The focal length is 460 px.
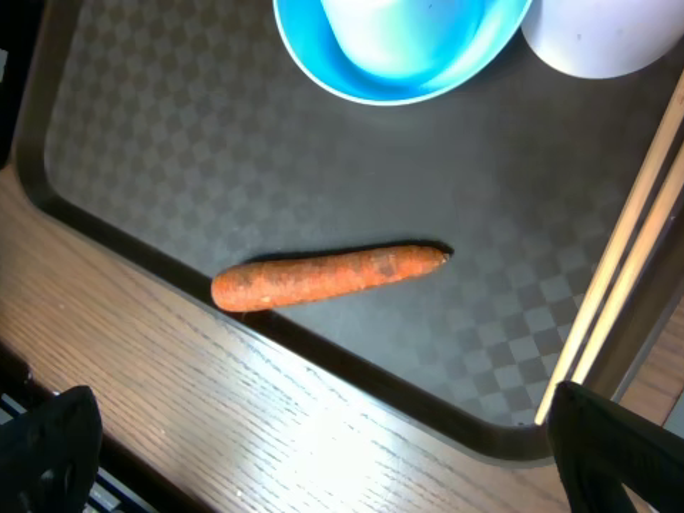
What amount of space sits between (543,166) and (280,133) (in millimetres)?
146

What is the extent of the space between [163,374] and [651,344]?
28.7 centimetres

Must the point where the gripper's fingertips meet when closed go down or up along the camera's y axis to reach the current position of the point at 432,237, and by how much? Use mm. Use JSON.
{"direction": "up", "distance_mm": 45}

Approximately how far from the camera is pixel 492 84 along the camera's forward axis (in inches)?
9.54

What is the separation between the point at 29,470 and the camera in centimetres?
7.0

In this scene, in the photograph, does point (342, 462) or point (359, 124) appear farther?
point (342, 462)

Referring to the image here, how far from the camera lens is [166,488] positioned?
324 mm

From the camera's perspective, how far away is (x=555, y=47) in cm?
21.9

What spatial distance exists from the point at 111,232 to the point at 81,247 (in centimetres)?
3.2

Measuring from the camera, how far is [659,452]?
0.229ft

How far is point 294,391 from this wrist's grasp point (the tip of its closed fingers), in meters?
0.203

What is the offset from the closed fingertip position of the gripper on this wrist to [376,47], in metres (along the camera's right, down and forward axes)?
(0.021, -0.127, 0.110)

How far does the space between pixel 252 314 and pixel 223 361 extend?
4.3 cm

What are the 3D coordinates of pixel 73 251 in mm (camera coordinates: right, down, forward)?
(-198, -4, 328)

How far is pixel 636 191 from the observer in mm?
226

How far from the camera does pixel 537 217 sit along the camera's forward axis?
0.242 metres

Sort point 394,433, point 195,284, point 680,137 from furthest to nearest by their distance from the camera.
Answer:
1. point 195,284
2. point 394,433
3. point 680,137

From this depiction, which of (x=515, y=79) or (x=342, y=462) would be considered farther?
(x=342, y=462)

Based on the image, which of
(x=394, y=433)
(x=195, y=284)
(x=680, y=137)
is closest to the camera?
(x=680, y=137)

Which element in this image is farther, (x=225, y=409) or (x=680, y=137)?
(x=225, y=409)

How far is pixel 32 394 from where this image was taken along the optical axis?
34.7 centimetres

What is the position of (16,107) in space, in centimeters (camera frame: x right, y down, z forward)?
(-23.9, -10.9, 32.2)

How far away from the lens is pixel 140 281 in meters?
0.314

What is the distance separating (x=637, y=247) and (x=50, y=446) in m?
0.245

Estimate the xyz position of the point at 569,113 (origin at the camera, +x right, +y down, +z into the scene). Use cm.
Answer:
(11.2, -7.1, 23.4)

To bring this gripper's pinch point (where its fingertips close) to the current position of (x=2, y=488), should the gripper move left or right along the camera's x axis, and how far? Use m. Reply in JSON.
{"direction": "left", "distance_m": 0.043}

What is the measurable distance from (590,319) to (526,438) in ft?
0.231
